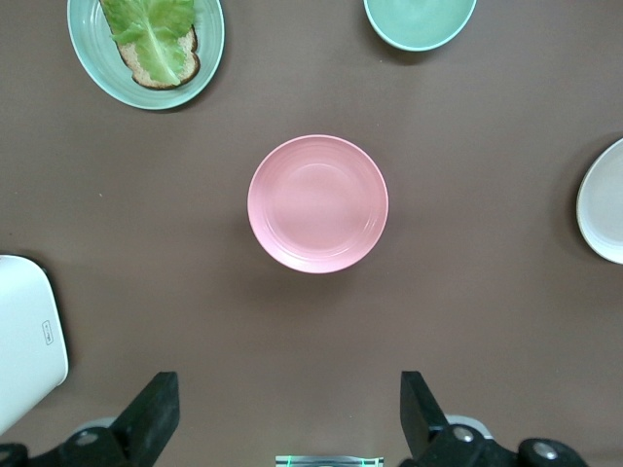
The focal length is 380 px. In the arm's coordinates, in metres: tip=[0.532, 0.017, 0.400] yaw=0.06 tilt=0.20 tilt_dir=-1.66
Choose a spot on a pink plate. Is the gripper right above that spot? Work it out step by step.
Pink plate: at (316, 206)
Spot straight below the gripper: (315, 201)
Error right in the picture ≈ 0.003 m
Error up in the picture ≈ -0.007 m
Picture right, in the arm's axes = (cos(yaw), sin(yaw)) = (cos(0.06), sin(0.06)) = (0.998, 0.060)
Picture up, in the arm's axes = (-sin(yaw), cos(yaw)) = (-0.060, 0.998)
Move = error right × picture right + error up × picture up = 0.003 × (0.998, 0.060) + (-0.007) × (-0.060, 0.998) = (0.003, -0.007) m
New position = tip + move = (0.532, 0.017) + (0.003, -0.007) = (0.535, 0.010) m
Distance to move = √(0.003² + (-0.007)²) = 0.008 m
Lined up (within 0.02 m)? 0.008 < 0.02, so yes
